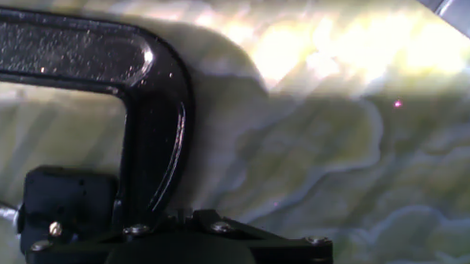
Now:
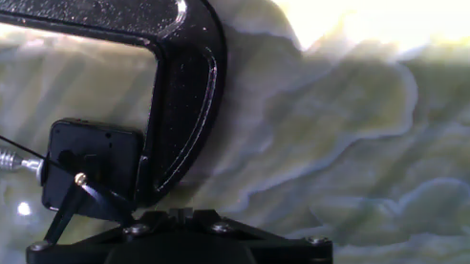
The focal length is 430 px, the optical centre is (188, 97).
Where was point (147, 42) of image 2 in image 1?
[116, 91]
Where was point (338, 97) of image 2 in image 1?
[306, 132]
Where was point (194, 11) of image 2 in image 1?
[160, 59]
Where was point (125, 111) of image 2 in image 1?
[99, 155]
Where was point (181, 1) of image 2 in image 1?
[147, 49]
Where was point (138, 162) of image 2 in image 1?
[112, 207]
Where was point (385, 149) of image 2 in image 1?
[354, 181]
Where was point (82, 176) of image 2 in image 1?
[56, 226]
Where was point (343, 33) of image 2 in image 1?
[306, 72]
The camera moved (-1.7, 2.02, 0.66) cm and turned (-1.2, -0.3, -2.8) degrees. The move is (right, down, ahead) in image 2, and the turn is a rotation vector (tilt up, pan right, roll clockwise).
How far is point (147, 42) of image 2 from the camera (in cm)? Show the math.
Same point in image 1: (116, 91)
Lens distortion: small
With the camera's turn undone = (116, 91) rotated by (1.2, 0.3, 2.8) degrees = (119, 79)
Parallax in y = 79 - 42 = 37 px
Pixels from centre = 79 - 97 = -18 px
Depth = (focal length · move down - pixels from centre · move ahead) / parallax = (430 · 2.02 - (-18) · 0.66) / 37 = (868.6 - (-11.88)) / 37 = 880.48 / 37 = 23.8 cm
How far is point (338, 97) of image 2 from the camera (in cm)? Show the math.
Same point in image 1: (306, 132)
Lens distortion: small
With the camera's turn undone = (306, 132) rotated by (1.2, 0.3, 2.8) degrees = (307, 129)
Parallax in y = 129 - 97 = 32 px
Pixels from centre = 129 - 97 = 32 px
Depth = (focal length · move down - pixels from centre · move ahead) / parallax = (430 · 2.02 - 32 · 0.66) / 32 = (868.6 - 21.12) / 32 = 847.48 / 32 = 26.5 cm
